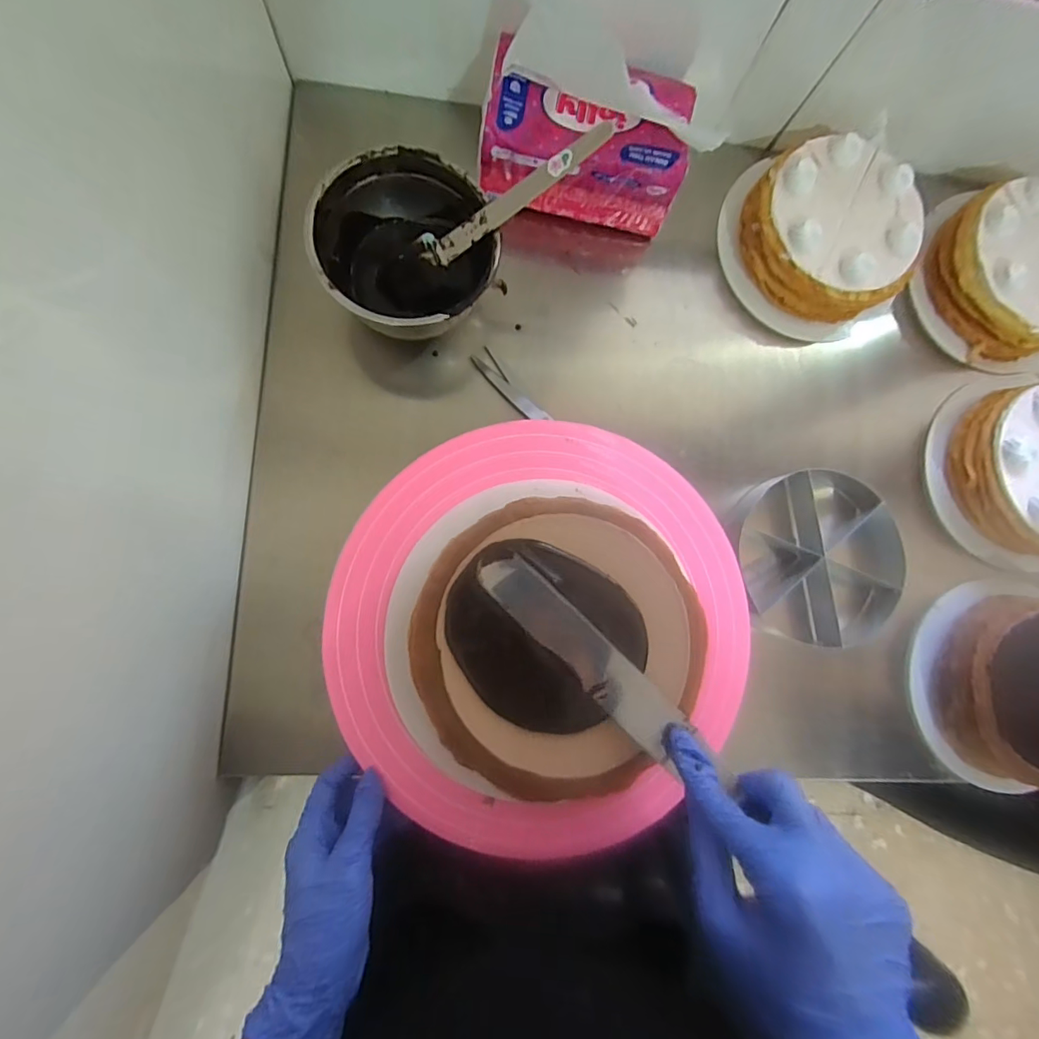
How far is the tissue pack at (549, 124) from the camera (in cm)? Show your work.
Edges: (482, 112), (688, 169)
Physical span ≈ 20.7 cm
Span in pixels = √((688 - 482)² + (169 - 112)²) = 214 px
Focal length ≈ 500 px
Depth = focal length · physical span / span in pixels = 500 · 20.7 / 214 = 48.4 cm
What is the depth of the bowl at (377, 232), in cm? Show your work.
Edges: (304, 241), (501, 241)
Physical span ≈ 17.8 cm
Span in pixels = 501 - 304 = 197 px
Depth = focal length · physical span / span in pixels = 500 · 17.8 / 197 = 45.2 cm
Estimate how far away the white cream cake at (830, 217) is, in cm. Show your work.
Edges: (830, 134), (830, 325)
Physical span ≈ 19.9 cm
Span in pixels = 325 - 134 = 191 px
Depth = focal length · physical span / span in pixels = 500 · 19.9 / 191 = 52.1 cm
